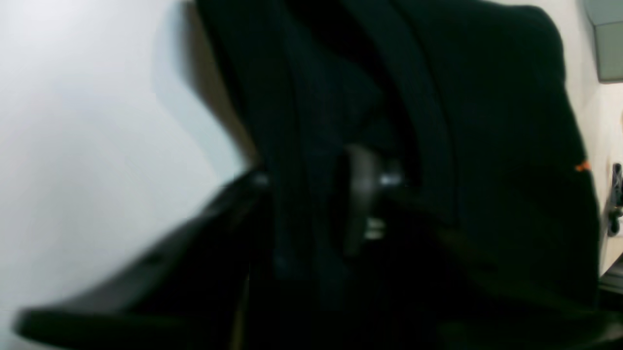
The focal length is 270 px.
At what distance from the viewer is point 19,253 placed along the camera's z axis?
7.5 centimetres

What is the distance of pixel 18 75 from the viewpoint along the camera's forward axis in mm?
73

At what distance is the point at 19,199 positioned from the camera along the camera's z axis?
0.07 meters

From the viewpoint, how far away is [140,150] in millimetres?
88

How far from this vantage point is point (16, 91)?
7.3 cm

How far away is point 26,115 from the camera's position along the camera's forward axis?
74 millimetres

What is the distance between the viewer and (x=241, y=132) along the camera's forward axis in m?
0.10

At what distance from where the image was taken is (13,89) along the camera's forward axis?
72 mm
